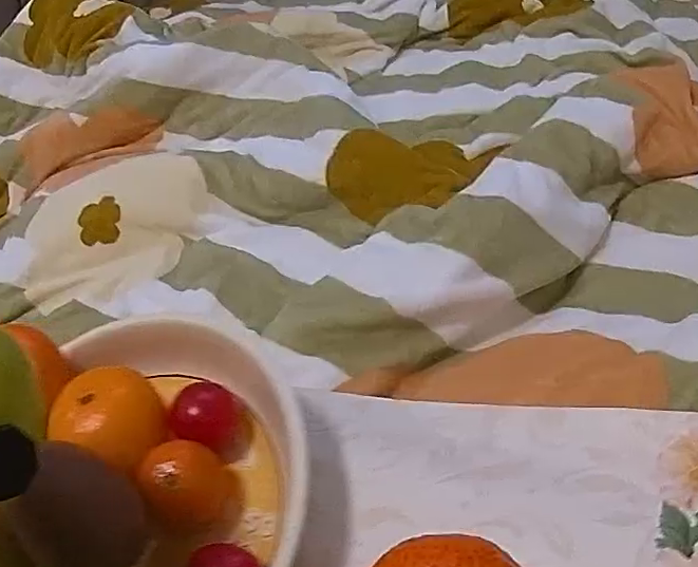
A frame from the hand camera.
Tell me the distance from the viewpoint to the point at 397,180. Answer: About 64.6cm from the camera.
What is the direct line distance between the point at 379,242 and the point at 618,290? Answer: Approximately 21.1cm.
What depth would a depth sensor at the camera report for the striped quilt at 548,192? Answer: I'd estimate 56.4cm.
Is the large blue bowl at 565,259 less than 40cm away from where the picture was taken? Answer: There isn't a large blue bowl in this view.
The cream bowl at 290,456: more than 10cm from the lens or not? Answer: yes
